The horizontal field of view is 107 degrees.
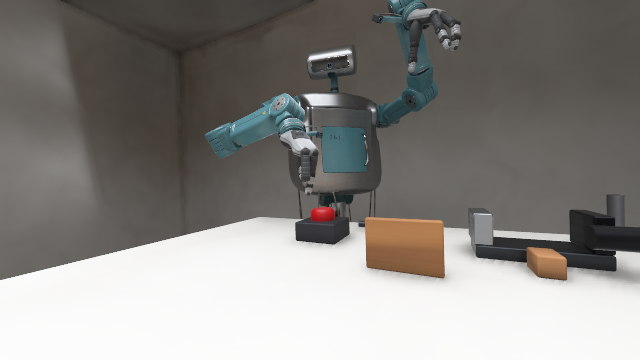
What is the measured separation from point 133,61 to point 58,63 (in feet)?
2.118

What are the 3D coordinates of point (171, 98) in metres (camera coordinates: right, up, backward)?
(-1.865, 1.024, -3.004)

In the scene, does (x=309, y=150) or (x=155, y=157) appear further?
(x=155, y=157)

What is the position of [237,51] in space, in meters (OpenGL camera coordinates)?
(-0.917, 1.428, -2.658)

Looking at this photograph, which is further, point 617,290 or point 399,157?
point 399,157

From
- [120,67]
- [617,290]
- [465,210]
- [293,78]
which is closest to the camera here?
[617,290]

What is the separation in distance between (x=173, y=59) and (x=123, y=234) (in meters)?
2.178

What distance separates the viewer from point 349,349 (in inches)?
7.16

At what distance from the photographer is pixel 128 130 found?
2576mm

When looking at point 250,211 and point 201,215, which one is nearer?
point 250,211

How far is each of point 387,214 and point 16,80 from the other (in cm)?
315.3

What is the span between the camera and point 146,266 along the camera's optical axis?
1.234 feet

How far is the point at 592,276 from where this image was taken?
0.292m

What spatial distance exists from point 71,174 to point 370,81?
279.2 centimetres

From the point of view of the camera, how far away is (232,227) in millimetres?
663

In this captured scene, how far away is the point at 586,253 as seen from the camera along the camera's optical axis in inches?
12.40

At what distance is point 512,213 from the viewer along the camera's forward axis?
63.57 inches

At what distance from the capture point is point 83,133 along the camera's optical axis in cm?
224.7

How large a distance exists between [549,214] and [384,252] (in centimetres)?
183.5

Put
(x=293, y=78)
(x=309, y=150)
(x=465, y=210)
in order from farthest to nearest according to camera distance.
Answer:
(x=293, y=78) > (x=465, y=210) > (x=309, y=150)

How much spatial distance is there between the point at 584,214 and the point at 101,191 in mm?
3234

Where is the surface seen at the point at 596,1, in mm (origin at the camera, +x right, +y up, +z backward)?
(1635, 1056, -1414)

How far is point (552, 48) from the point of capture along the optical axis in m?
1.505
